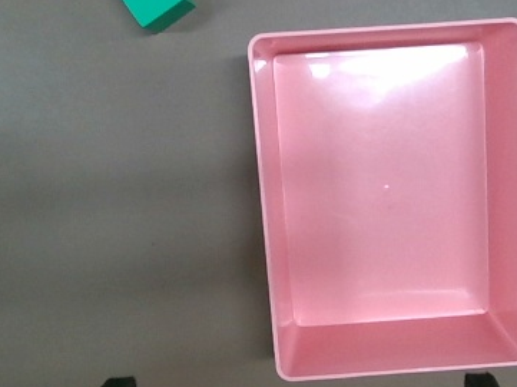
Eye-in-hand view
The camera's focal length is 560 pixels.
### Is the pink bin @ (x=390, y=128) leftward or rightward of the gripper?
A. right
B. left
A

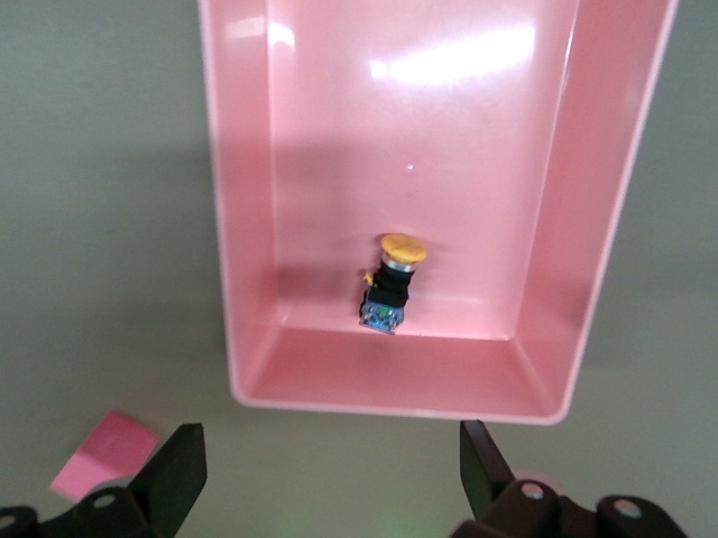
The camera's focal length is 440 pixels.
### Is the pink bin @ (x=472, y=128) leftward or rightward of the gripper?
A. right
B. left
A

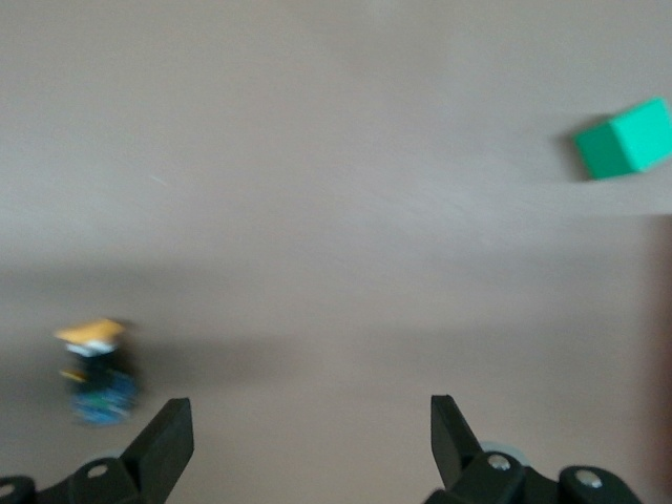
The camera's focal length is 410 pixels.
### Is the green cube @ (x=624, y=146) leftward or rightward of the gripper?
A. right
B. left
A

